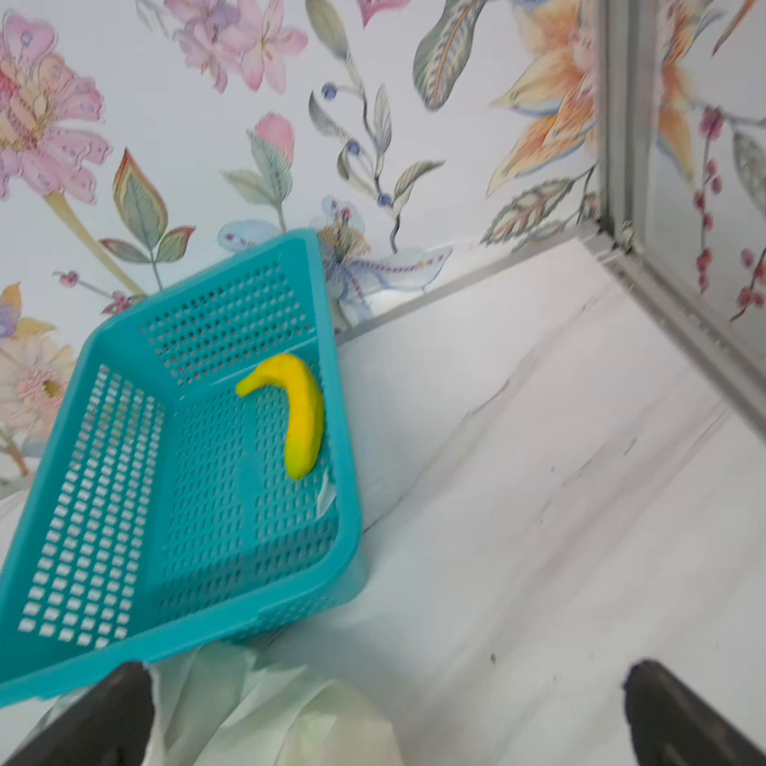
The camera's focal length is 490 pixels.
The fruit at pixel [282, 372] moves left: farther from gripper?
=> yes
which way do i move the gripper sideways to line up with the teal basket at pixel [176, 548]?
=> left
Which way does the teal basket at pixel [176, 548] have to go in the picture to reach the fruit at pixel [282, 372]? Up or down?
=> up
